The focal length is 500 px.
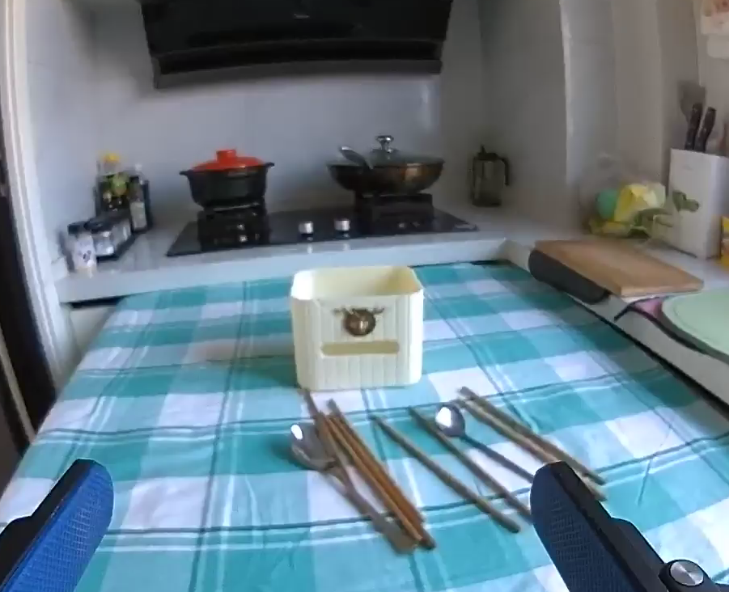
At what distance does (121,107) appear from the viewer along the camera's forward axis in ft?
4.47

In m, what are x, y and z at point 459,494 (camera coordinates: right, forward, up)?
(0.092, 0.440, -0.185)

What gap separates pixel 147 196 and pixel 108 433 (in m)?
1.08

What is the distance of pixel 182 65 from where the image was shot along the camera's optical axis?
1.28 metres

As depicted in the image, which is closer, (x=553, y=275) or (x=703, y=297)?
(x=703, y=297)

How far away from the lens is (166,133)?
1.43 m

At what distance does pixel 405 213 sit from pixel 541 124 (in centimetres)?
47.9

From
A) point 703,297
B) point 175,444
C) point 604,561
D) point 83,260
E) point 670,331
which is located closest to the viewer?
point 604,561

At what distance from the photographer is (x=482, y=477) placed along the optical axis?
460mm

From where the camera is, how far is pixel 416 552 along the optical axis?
0.37 m

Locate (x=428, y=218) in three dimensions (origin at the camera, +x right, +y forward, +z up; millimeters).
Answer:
(174, 1334, 208)

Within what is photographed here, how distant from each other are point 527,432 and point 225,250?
810mm

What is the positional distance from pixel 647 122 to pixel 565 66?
25.7 cm

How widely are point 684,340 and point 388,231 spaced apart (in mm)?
758

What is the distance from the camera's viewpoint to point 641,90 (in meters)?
1.09

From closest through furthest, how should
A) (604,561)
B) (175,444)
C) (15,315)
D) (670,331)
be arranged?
(604,561)
(175,444)
(670,331)
(15,315)

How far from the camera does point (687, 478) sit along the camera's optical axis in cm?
42.0

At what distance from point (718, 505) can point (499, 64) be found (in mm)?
1444

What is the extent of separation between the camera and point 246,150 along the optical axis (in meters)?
1.50

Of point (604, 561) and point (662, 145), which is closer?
point (604, 561)

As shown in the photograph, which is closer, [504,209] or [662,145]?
[662,145]

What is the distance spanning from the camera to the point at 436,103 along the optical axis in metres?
1.58

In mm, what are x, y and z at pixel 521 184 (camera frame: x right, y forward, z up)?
(484, 1460, 342)
